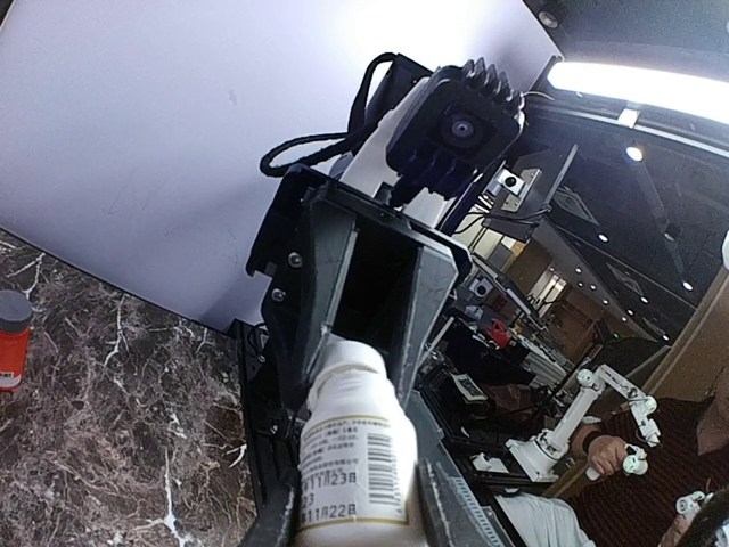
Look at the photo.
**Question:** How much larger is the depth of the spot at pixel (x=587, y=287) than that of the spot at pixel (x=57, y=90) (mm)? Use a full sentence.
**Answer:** Depth-wise, the spot at pixel (x=587, y=287) exceeds the spot at pixel (x=57, y=90) by 4340 mm.

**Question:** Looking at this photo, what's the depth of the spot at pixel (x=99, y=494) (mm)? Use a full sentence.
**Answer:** From where the picture was taken, the spot at pixel (x=99, y=494) is about 299 mm away.

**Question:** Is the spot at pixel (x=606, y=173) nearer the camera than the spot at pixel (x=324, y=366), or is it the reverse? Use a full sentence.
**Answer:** Out of the spot at pixel (x=606, y=173) and the spot at pixel (x=324, y=366), closest to the camera is the spot at pixel (x=324, y=366).

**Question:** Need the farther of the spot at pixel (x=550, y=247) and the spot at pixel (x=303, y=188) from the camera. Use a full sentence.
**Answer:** Depth comparison of the spot at pixel (x=550, y=247) and the spot at pixel (x=303, y=188): the farther is the spot at pixel (x=550, y=247).

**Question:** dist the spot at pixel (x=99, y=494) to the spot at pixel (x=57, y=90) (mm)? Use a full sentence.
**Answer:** The actual distance between the spot at pixel (x=99, y=494) and the spot at pixel (x=57, y=90) is close to 641 mm.

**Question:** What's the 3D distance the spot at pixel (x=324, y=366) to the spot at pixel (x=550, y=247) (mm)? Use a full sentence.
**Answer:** Between the spot at pixel (x=324, y=366) and the spot at pixel (x=550, y=247), the distance is 5677 mm.

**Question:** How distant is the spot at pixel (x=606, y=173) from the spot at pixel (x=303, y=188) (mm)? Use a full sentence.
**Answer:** A string stretched from the spot at pixel (x=303, y=188) to the spot at pixel (x=606, y=173) would measure 4720 mm.

